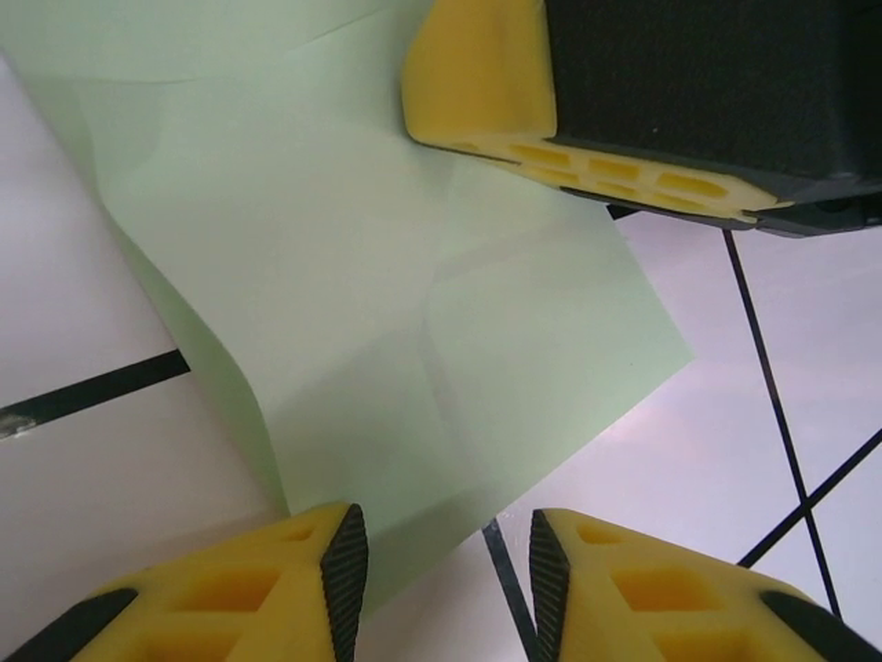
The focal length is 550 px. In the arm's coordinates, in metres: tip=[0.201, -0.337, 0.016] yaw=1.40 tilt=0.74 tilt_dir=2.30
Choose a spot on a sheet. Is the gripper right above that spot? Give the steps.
Sheet: at (359, 304)
Going straight down, the gripper lands at: (420, 520)
Gap right in the image ≈ -0.013 m
Gap up in the image ≈ 0.040 m
Image right, in the arm's axes = (cos(yaw), sin(yaw)) = (cos(1.40), sin(1.40)) = (0.170, 0.985)
Image up, in the arm's axes = (-sin(yaw), cos(yaw)) = (-0.985, 0.170)
Move = gap right × image right + gap up × image up = -0.013 × (0.170, 0.985) + 0.040 × (-0.985, 0.170) = (-0.042, -0.006) m
New position = tip + move = (0.201, -0.337) + (-0.042, -0.006) = (0.159, -0.343) m
Length of the move = √((-0.042)² + (-0.006)²) = 0.042 m
Lined up (within 0.02 m)? 0.042 ≥ 0.02, so no
